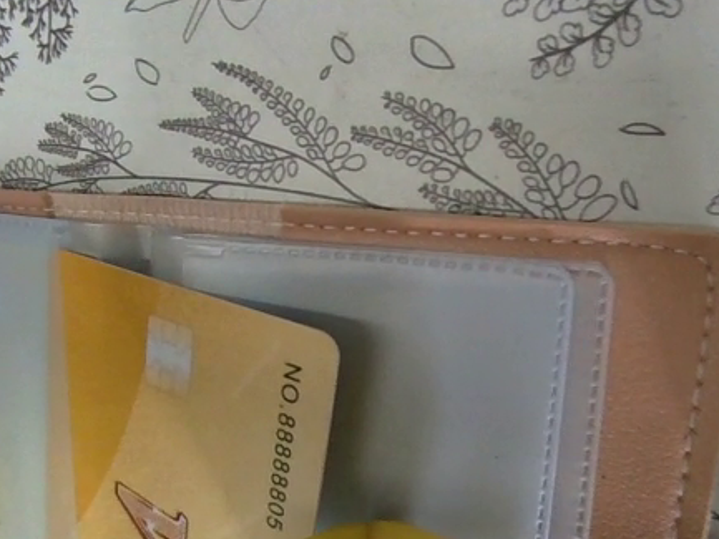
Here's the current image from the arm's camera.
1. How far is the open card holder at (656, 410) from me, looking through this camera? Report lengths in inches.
About 3.2 inches from the camera.
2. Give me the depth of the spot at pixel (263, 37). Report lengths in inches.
I'd estimate 3.9 inches.
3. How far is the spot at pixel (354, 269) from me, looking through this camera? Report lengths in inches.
Approximately 3.7 inches.
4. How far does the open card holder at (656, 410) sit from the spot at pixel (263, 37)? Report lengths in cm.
About 7.6 centimetres apart.
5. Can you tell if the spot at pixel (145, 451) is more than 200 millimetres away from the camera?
No
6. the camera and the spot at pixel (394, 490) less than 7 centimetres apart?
No
